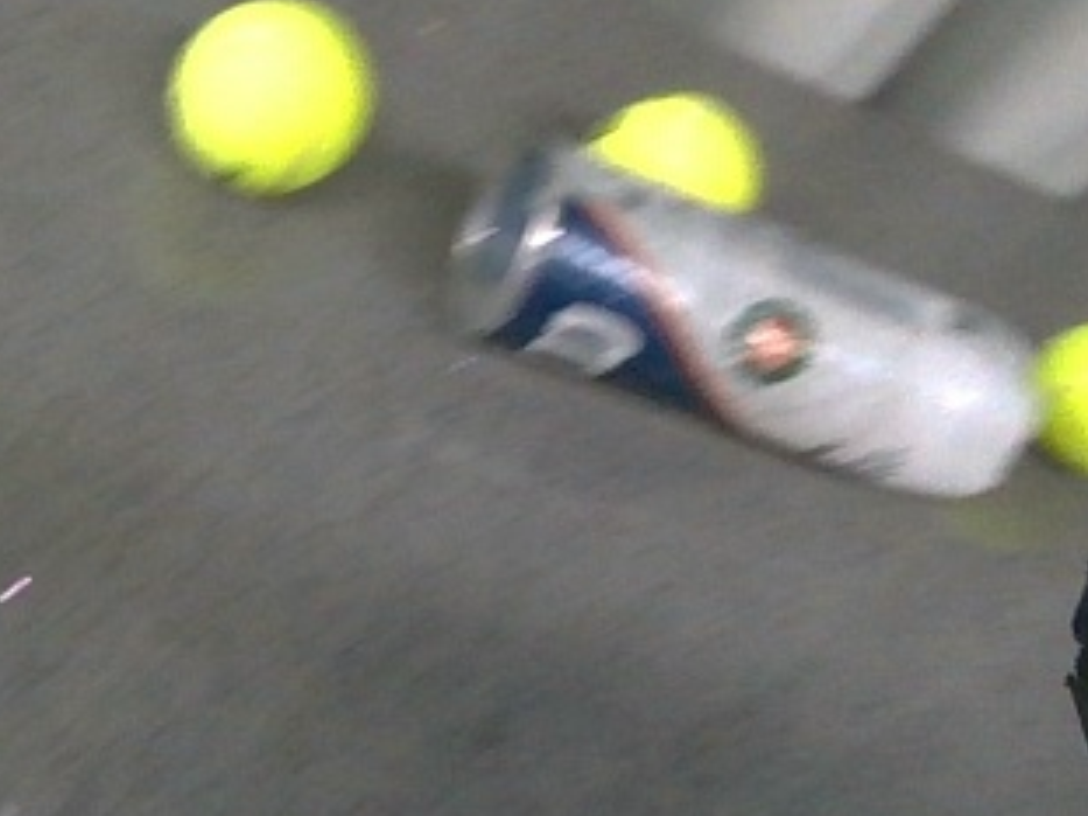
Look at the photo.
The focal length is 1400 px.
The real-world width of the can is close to 7 cm.
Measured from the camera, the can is 49 cm away.
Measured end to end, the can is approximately 22 cm.
